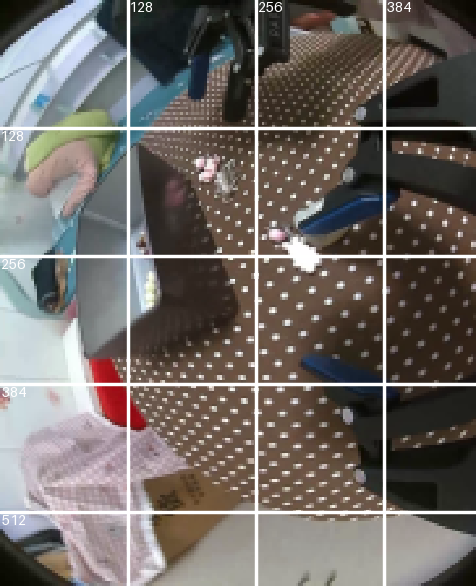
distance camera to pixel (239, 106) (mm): 128
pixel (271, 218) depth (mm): 150
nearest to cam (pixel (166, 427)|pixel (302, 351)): pixel (302, 351)
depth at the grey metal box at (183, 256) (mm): 121
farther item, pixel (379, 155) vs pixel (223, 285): pixel (223, 285)
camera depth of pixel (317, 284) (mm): 130
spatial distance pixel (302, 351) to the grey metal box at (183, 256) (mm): 88
